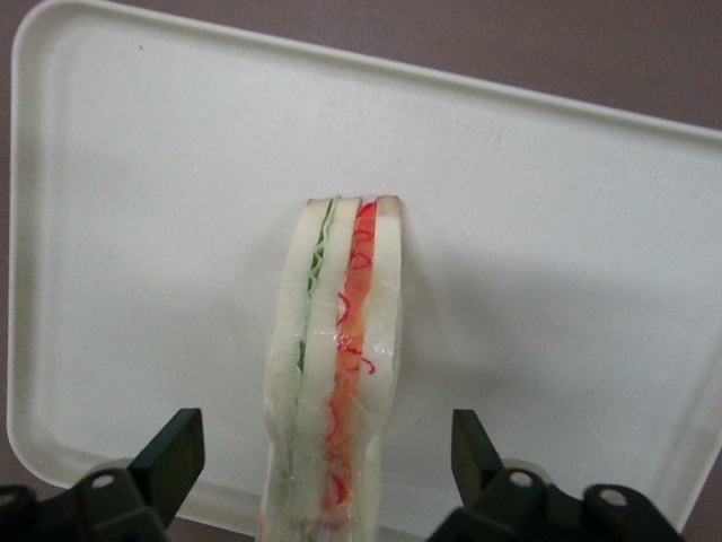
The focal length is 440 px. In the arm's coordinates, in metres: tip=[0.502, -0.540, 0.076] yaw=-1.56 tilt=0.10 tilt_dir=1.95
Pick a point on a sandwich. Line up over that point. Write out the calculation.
Sandwich: pixel (334, 361)
Going straight down, the gripper lands at: (331, 417)
Offset right in the image ≈ 0.003 m
Offset up in the image ≈ 0.026 m
Image right, in the arm's axes = (cos(yaw), sin(yaw)) = (cos(-1.56), sin(-1.56)) = (0.011, -1.000)
Image up, in the arm's axes = (-sin(yaw), cos(yaw)) = (1.000, 0.011)
Move = offset right × image right + offset up × image up = 0.003 × (0.011, -1.000) + 0.026 × (1.000, 0.011) = (0.026, -0.003) m
Goal = tip + move = (0.502, -0.540) + (0.026, -0.003) = (0.528, -0.543) m
Length of the move = √(0.026² + (-0.003)²) = 0.026 m
Lined up already (within 0.02 m)? 0.026 ≥ 0.02, so no
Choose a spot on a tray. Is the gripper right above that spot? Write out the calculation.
Tray: pixel (148, 226)
Going straight down, the gripper lands at: (331, 417)
Offset right in the image ≈ -0.108 m
Offset up in the image ≈ 0.064 m
Image right, in the arm's axes = (cos(yaw), sin(yaw)) = (cos(-1.56), sin(-1.56)) = (0.011, -1.000)
Image up, in the arm's axes = (-sin(yaw), cos(yaw)) = (1.000, 0.011)
Move = offset right × image right + offset up × image up = -0.108 × (0.011, -1.000) + 0.064 × (1.000, 0.011) = (0.063, 0.109) m
Goal = tip + move = (0.502, -0.540) + (0.063, 0.109) = (0.565, -0.431) m
Length of the move = √(0.063² + 0.109²) = 0.126 m
Lined up (within 0.02 m)? 0.126 ≥ 0.02, so no
